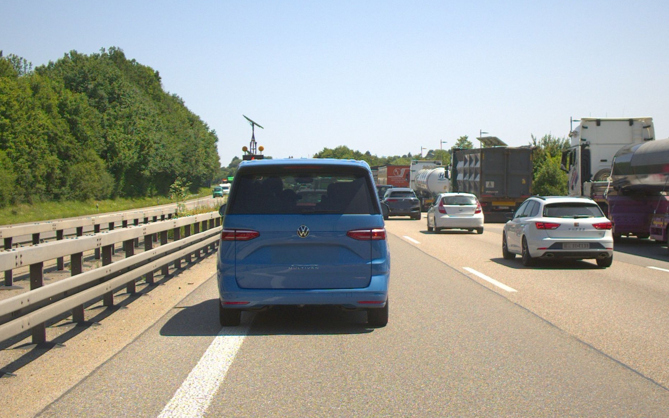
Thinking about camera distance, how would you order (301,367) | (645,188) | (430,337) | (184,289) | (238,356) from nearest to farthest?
1. (301,367)
2. (238,356)
3. (430,337)
4. (184,289)
5. (645,188)

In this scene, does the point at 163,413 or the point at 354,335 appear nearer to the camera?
the point at 163,413

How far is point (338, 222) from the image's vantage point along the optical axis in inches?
504

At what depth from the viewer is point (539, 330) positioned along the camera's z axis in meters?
13.6

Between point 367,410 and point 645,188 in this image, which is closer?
point 367,410

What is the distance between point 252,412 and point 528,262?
18080mm

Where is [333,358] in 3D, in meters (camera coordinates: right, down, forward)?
(-0.01, 1.34, 11.22)

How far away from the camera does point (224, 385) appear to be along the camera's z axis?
31.6 ft

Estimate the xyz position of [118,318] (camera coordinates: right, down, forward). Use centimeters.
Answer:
(-260, 131, 1493)

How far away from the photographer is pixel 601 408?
874cm

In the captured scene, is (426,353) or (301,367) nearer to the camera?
(301,367)

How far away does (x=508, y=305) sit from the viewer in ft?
53.7

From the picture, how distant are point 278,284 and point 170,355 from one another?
168 cm

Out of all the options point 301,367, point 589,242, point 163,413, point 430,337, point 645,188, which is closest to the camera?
point 163,413

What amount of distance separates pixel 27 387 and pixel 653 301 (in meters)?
10.2

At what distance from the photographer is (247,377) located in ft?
33.2

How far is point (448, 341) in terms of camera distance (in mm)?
12476

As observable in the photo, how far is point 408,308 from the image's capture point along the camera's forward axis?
15.9 metres

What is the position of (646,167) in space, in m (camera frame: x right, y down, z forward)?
(8.64, -1.13, 34.33)

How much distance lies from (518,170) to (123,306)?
147ft

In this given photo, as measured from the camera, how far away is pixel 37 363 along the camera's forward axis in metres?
11.1

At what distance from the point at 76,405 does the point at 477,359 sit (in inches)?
155

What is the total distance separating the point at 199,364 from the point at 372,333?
2.87 meters
